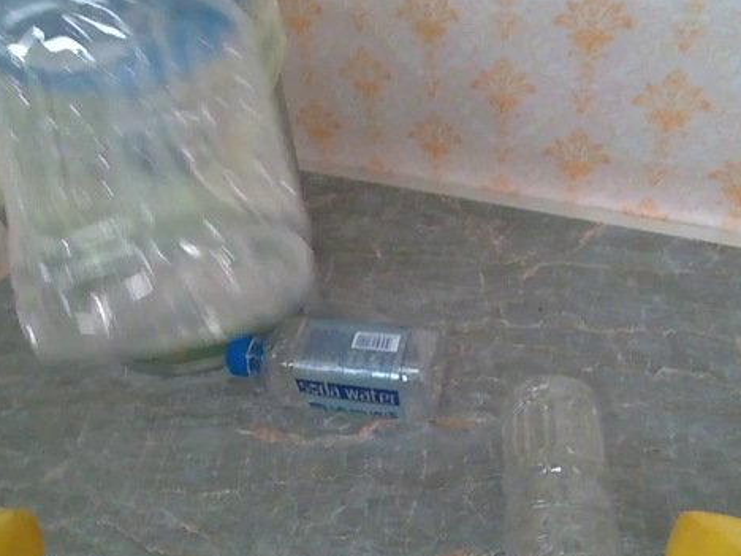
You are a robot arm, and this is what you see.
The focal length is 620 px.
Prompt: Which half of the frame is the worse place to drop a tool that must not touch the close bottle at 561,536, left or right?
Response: Right.

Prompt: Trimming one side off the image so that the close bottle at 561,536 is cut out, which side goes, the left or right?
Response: Right.

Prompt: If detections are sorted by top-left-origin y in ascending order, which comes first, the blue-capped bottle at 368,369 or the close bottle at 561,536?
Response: The blue-capped bottle.

